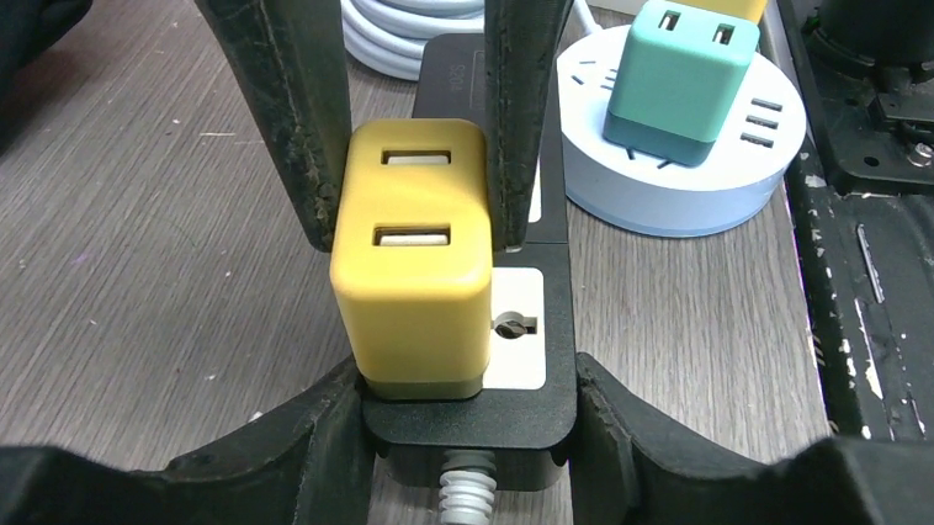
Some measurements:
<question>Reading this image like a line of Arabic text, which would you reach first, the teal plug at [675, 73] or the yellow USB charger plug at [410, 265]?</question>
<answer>the teal plug</answer>
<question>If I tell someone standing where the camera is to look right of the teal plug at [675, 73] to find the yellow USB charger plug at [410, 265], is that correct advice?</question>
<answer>no</answer>
